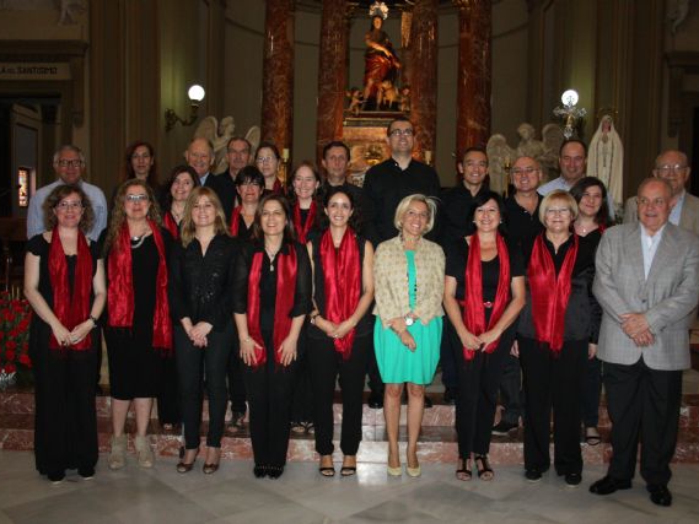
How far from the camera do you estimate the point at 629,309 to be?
3.73 metres

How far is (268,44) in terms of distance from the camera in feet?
38.6

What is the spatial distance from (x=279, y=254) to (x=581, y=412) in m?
2.07

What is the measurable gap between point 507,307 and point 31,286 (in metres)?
2.75

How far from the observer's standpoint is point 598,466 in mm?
4317

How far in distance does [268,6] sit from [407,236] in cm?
906

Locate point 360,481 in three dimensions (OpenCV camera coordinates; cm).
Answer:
(7, 131, 401)

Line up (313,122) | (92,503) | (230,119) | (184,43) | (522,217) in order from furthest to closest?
1. (313,122)
2. (184,43)
3. (230,119)
4. (522,217)
5. (92,503)

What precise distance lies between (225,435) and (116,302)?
1154 mm

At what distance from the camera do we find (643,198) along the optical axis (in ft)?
12.3

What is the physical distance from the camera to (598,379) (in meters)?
4.31

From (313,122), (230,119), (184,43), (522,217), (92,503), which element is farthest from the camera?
(313,122)

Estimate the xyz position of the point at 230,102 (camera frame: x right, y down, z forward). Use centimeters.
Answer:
(-274, -368, 1556)

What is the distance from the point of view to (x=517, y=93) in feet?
51.0

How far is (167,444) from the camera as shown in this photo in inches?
175

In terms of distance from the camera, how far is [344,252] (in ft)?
13.2

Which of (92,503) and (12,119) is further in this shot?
(12,119)

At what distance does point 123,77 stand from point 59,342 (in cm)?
836

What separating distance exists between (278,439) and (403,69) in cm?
1063

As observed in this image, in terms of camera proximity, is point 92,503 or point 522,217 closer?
point 92,503

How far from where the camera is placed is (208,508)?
362 centimetres

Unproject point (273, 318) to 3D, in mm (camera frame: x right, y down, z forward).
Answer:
(-449, 333, 3978)

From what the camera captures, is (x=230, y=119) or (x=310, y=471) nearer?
(x=310, y=471)
